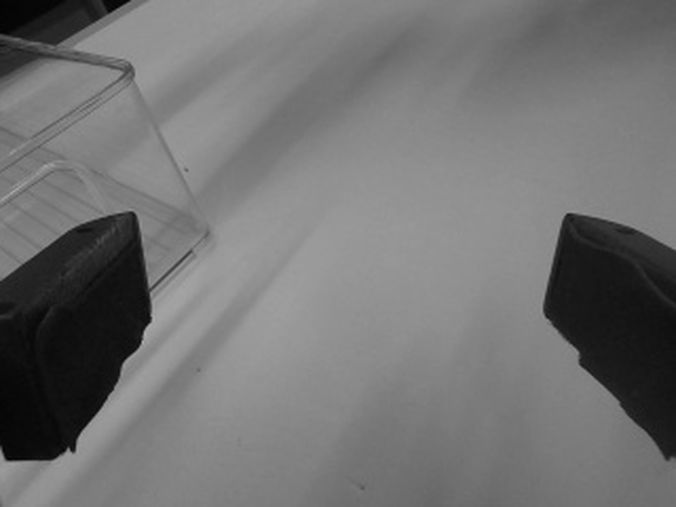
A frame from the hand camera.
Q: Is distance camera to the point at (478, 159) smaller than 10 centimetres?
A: no
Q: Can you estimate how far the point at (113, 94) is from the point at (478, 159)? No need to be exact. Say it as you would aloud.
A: fifteen centimetres
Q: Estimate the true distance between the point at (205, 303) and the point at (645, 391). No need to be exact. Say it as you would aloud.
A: fourteen centimetres
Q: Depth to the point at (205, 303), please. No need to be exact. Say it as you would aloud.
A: eighteen centimetres
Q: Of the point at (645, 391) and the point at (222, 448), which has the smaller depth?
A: the point at (645, 391)
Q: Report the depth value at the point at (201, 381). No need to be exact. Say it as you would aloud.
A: fifteen centimetres
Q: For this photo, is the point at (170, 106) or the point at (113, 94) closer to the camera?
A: the point at (113, 94)
